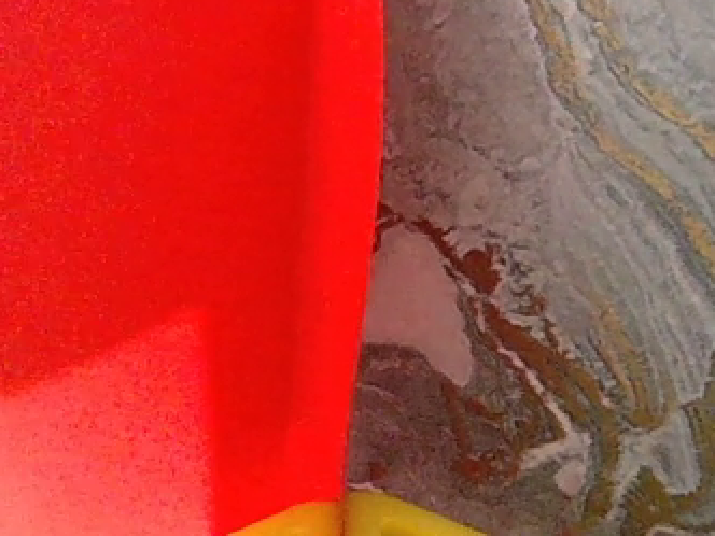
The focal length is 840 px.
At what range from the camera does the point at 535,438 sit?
0.333 ft

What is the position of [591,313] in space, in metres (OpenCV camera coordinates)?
(0.026, 0.005, 0.096)

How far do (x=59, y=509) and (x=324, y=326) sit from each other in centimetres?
5.1

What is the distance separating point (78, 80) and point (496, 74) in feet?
0.166

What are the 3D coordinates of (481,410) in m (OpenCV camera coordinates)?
(0.015, 0.017, 0.106)

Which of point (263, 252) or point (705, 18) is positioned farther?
point (263, 252)

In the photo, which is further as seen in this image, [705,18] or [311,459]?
[311,459]

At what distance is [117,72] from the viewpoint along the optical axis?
0.101 meters

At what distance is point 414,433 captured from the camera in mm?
112

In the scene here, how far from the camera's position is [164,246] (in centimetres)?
10.9

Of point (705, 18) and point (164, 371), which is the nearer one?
point (705, 18)

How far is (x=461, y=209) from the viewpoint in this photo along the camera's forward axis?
4.09 inches

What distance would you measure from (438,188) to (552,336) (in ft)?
0.075

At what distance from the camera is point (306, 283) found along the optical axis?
0.356 feet

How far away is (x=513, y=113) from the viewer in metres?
0.098

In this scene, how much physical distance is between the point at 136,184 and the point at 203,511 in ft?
0.157

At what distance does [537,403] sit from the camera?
10.1 centimetres

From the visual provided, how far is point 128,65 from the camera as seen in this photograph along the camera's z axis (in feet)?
0.331

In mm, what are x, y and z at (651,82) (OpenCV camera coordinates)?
(31, -20, 88)

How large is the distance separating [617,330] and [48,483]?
0.268ft
